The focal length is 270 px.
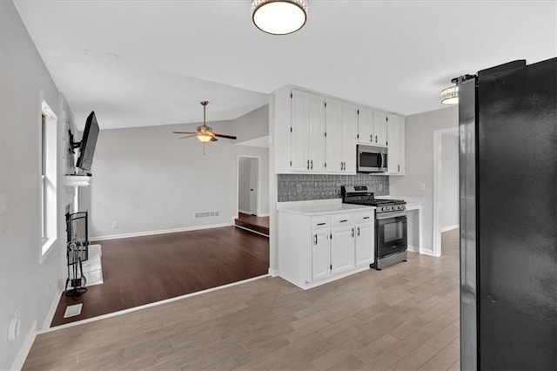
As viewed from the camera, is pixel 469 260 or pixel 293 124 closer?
pixel 469 260

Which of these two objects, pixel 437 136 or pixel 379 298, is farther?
pixel 437 136

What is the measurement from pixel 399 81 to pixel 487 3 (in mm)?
1489

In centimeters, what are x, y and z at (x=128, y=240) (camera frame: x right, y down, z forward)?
(-330, 122, 593)

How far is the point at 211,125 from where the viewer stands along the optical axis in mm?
7227

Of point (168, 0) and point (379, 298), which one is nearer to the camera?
point (168, 0)

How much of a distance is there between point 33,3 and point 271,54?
5.65ft

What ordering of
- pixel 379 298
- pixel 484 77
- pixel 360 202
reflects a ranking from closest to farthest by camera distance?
pixel 484 77 → pixel 379 298 → pixel 360 202

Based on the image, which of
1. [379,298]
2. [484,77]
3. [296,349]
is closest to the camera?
[484,77]

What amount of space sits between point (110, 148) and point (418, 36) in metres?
6.35

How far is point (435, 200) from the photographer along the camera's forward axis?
15.0 ft

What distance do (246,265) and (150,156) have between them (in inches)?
160

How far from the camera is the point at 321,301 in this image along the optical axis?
2889 millimetres

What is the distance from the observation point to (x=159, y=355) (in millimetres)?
2016

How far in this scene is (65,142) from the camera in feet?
11.5

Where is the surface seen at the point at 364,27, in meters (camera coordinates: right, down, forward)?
(0.66, -1.22, 2.09)

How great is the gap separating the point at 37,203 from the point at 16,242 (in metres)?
0.60

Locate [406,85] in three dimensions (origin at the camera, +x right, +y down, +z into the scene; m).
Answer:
(1.64, -1.27, 3.43)

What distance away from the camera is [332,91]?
3682mm

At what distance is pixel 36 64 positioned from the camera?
2324 millimetres

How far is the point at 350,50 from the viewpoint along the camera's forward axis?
247 cm

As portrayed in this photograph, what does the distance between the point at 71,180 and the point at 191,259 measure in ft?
6.70

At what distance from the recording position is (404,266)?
160 inches
